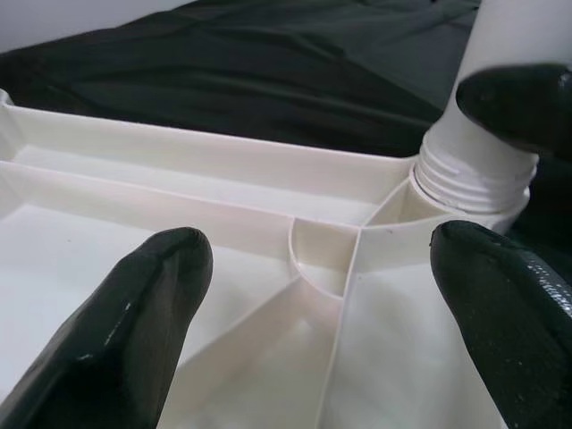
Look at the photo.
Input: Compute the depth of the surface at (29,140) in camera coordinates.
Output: Around 0.251m.
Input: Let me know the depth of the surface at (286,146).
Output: Around 0.203m.
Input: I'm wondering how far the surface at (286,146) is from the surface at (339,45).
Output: Around 0.241m.
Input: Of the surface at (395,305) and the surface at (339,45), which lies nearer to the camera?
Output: The surface at (395,305).
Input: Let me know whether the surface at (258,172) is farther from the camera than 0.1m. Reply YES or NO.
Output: YES.
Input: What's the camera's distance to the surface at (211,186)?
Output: Around 0.219m.
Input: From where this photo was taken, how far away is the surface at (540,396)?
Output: Around 0.060m.
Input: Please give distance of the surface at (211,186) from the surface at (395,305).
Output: Around 0.126m.
